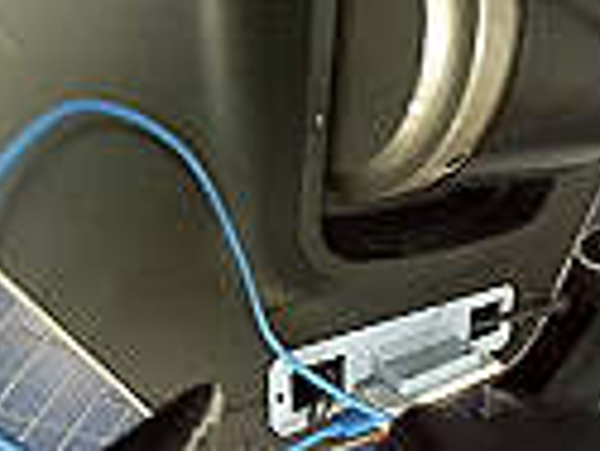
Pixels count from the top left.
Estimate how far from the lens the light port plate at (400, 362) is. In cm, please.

28.3 centimetres

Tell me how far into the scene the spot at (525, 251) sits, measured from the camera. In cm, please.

35.4 centimetres

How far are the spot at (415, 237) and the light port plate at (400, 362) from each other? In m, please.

0.082 metres

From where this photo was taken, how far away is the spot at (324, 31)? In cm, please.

17.8 centimetres

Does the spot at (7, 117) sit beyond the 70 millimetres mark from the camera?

yes

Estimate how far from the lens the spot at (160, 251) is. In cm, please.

19.5 centimetres

